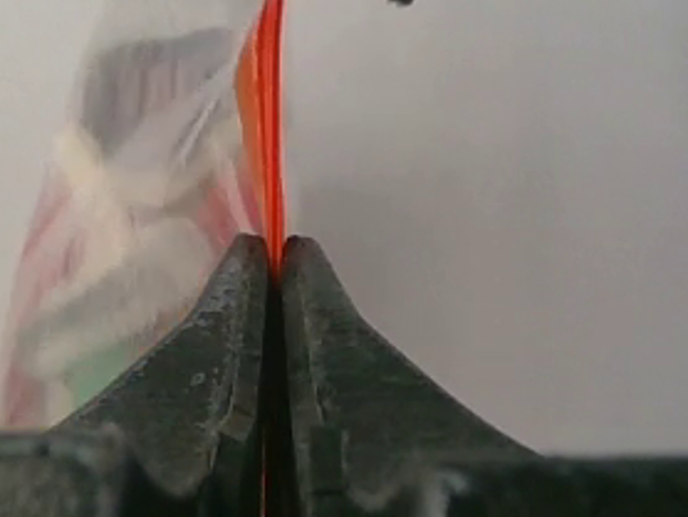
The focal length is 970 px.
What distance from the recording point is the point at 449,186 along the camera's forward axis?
0.469 m

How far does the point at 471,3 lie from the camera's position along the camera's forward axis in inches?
19.45

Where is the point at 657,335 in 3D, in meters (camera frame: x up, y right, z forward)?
(-0.036, 0.152, 0.488)

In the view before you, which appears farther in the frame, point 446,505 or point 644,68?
point 644,68

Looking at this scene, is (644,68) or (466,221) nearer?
(466,221)

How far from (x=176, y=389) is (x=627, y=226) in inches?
17.14

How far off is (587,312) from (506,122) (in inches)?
3.96

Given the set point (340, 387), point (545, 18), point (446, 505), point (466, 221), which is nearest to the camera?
point (446, 505)

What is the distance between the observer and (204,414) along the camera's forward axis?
0.084 metres

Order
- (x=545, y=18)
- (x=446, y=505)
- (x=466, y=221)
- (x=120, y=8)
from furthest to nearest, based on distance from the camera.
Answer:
(x=545, y=18), (x=466, y=221), (x=120, y=8), (x=446, y=505)

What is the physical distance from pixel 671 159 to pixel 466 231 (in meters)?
0.127

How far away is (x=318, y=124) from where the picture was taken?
455mm

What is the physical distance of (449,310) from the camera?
0.457 metres

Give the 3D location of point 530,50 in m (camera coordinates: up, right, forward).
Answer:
(0.108, 0.097, 0.499)

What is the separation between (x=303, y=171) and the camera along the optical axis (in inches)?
17.64

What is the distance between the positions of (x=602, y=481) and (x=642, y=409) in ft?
1.525

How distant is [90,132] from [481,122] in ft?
0.632

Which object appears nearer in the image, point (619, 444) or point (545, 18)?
point (619, 444)

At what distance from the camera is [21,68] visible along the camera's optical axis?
1.368 ft

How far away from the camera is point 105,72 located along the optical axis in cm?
41.3

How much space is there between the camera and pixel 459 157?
0.474m

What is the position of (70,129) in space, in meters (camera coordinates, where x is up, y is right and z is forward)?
(0.056, -0.119, 0.410)
